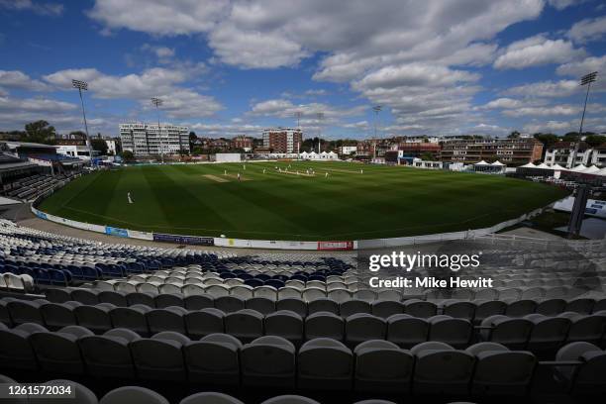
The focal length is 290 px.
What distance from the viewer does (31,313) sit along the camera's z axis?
17.1 ft

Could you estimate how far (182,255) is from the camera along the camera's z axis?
16.5 m

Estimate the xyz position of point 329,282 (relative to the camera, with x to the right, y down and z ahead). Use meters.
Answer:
(0.79, 2.44, 8.77)

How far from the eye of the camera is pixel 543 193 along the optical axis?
43500mm

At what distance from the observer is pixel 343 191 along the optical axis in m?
40.8

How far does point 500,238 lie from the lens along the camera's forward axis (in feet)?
69.7

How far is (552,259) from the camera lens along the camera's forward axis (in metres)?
13.5

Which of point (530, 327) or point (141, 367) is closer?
point (141, 367)

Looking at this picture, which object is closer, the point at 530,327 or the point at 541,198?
the point at 530,327

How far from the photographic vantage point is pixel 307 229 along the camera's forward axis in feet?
79.9

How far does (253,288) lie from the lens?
745cm

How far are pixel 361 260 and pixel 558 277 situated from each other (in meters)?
8.95

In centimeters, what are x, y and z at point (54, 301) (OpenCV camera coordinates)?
(-554, 222, 649)

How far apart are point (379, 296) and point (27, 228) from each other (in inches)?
1294

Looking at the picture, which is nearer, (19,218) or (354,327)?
(354,327)

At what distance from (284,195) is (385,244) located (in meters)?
19.3

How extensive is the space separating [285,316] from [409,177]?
187ft

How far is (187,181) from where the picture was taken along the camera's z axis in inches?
1981

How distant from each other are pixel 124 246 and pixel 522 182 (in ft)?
211

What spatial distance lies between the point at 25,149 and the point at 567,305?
361ft

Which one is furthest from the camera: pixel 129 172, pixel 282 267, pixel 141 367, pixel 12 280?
pixel 129 172

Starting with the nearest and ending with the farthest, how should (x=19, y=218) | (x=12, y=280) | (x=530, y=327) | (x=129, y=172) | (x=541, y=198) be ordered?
1. (x=530, y=327)
2. (x=12, y=280)
3. (x=19, y=218)
4. (x=541, y=198)
5. (x=129, y=172)

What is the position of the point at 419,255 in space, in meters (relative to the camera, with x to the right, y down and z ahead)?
(6.92, 3.21, 17.28)
